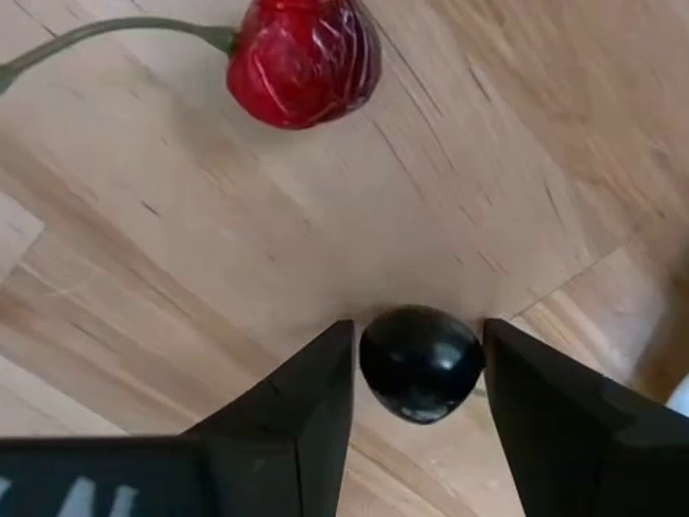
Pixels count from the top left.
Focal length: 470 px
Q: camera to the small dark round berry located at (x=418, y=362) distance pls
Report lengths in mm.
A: 94 mm
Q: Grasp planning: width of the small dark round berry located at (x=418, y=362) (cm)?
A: 2.5 cm
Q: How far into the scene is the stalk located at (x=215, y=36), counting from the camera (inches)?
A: 3.2 in
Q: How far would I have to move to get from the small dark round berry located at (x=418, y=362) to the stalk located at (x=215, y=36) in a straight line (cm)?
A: 7.1 cm
